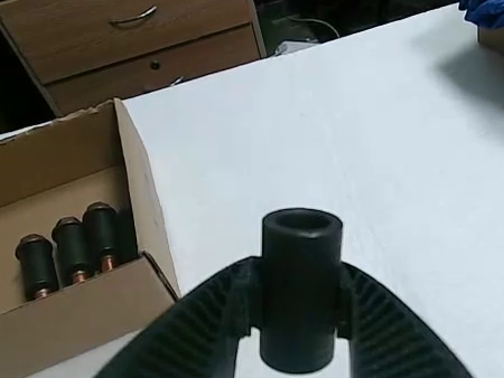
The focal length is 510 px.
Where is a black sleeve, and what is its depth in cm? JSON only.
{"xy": [301, 268], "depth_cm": 12.3}
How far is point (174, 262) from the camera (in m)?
0.295
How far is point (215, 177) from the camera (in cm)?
34.0
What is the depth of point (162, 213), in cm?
32.0
